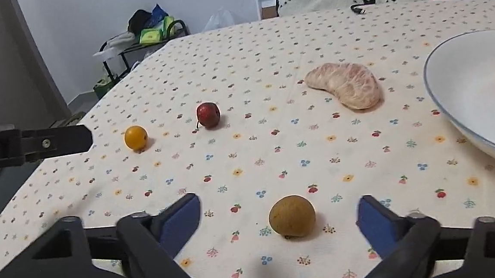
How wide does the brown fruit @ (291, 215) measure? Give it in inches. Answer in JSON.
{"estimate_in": 1.2}
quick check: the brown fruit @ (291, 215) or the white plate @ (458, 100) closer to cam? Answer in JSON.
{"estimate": "brown fruit"}
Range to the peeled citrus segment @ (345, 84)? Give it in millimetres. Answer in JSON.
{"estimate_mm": 303}
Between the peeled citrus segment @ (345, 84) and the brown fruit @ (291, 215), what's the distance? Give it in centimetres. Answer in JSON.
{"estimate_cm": 15.8}
